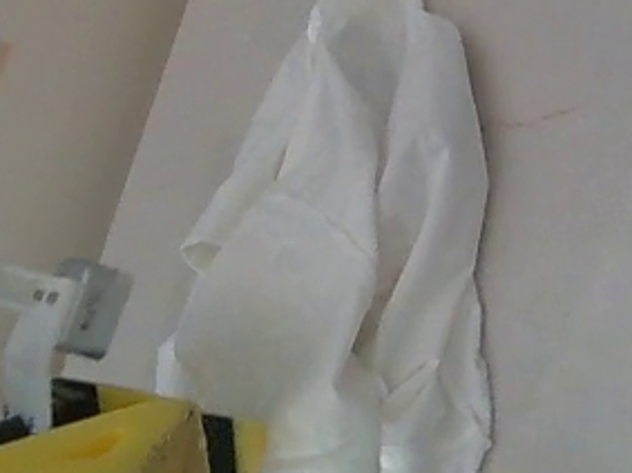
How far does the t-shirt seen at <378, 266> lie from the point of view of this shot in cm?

47.2 centimeters.

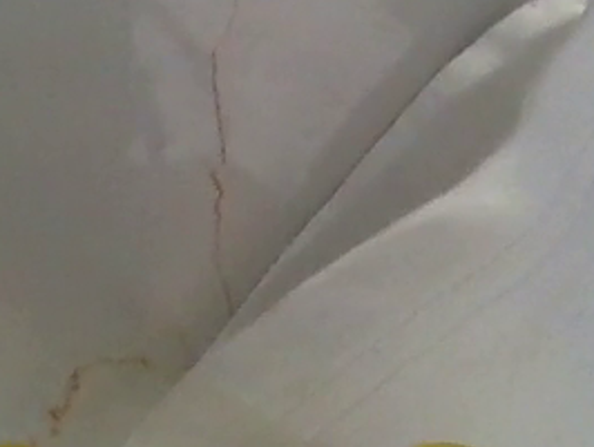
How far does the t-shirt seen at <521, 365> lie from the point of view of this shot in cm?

14.2 centimeters.

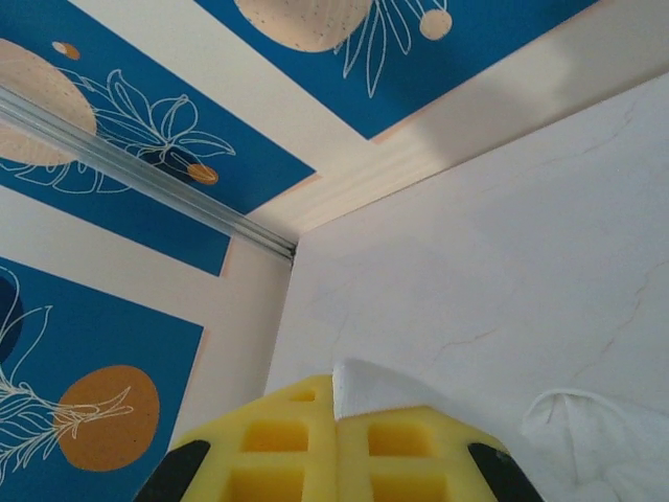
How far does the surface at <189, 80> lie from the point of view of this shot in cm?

58.5 centimeters.

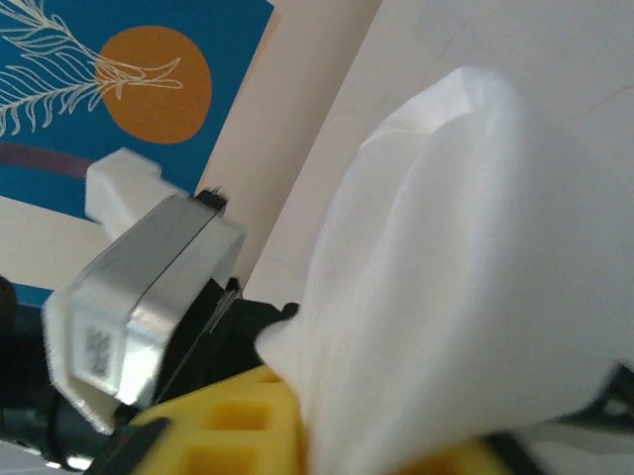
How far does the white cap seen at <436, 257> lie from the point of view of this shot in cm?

6.6 centimeters.

